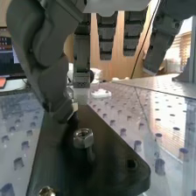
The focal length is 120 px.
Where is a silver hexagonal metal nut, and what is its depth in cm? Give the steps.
Pixel: (83, 138)
Endpoints: (73, 138), (93, 138)
Span in the image = 93 - 73 = 20 px
True span ≈ 1.2 cm
Depth = focal length × true span / span in the image = 120 × 1.2 / 20 = 7.2 cm
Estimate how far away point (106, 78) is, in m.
2.830
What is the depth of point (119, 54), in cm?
292.2
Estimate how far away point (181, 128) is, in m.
0.125
